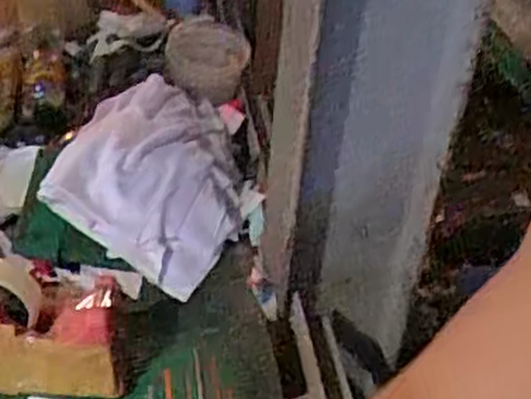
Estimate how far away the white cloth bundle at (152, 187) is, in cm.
92.4
